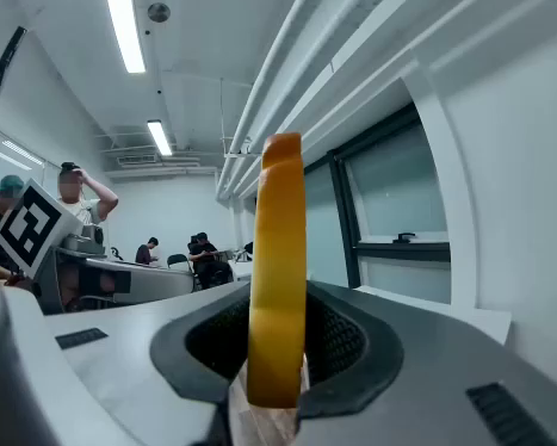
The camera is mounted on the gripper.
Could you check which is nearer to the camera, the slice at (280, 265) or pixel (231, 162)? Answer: The slice at (280, 265).
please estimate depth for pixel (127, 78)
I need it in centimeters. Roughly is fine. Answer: 150 cm.
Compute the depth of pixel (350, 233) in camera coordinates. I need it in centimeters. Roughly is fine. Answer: 147 cm.
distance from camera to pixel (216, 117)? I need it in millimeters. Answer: 2750 mm.
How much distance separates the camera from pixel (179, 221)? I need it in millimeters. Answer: 3993 mm.
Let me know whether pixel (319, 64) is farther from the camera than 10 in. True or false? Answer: True.
